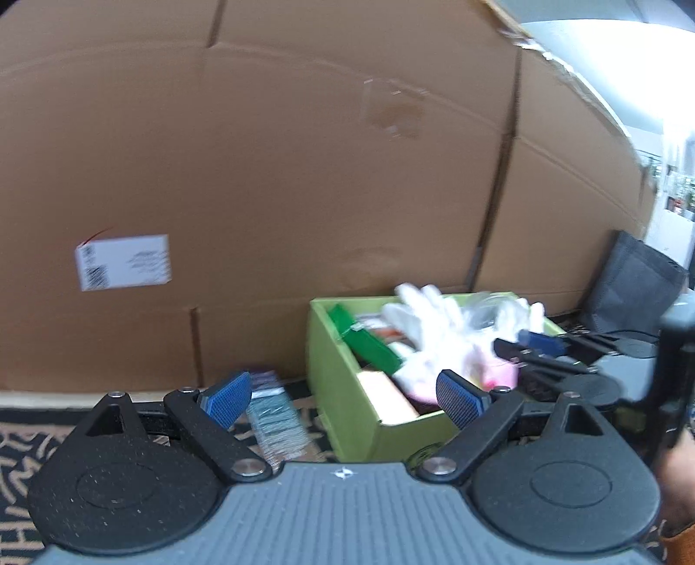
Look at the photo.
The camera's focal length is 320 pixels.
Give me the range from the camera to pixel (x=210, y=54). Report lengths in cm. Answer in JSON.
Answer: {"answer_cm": 17.6}
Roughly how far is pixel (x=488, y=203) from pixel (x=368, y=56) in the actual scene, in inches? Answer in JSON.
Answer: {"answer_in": 9.0}
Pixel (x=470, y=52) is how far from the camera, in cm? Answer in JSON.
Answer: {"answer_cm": 25.6}
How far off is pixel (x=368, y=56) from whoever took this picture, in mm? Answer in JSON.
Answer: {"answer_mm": 225}
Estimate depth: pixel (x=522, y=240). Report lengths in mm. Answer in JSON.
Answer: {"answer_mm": 408}
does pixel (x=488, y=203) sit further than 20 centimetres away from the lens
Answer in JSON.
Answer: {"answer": true}
